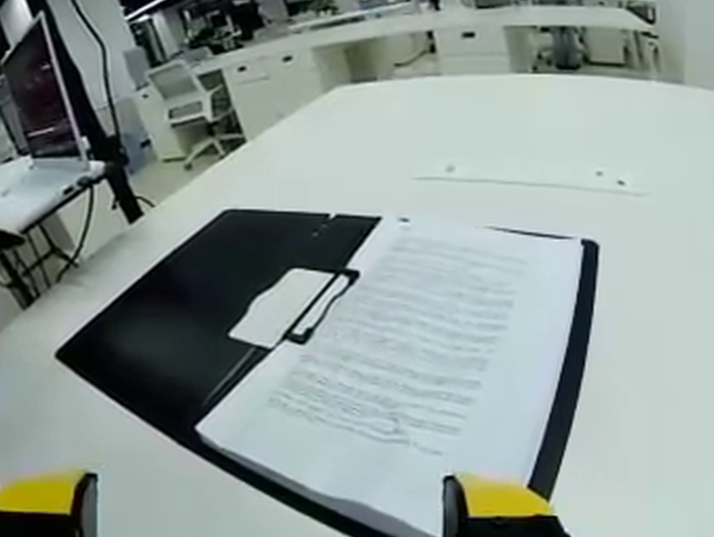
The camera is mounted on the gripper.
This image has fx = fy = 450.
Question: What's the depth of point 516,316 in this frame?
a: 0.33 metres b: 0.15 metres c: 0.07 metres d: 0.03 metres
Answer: a

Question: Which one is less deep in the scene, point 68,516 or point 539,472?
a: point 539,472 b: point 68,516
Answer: b

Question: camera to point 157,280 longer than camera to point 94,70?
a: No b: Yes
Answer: a

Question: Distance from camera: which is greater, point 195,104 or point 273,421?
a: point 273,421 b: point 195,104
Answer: b

